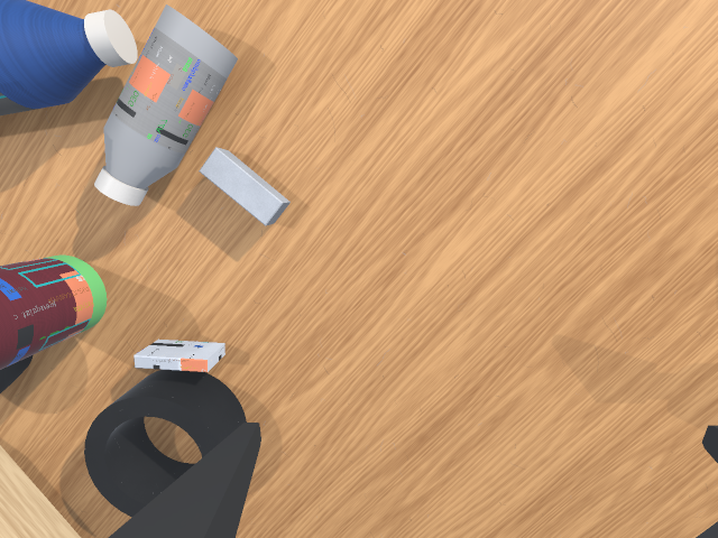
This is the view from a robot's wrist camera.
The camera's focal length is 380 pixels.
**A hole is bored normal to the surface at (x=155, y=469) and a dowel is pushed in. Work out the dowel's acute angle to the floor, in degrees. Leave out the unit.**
0

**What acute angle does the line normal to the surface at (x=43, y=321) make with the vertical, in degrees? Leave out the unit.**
90

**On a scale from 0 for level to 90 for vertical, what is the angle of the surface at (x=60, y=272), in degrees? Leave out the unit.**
90

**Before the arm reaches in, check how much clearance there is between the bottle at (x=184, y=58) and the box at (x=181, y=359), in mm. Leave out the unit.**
110

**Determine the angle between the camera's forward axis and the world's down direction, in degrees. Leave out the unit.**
12

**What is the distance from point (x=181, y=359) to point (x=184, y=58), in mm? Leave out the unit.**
202

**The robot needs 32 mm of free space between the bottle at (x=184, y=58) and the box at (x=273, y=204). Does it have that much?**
no

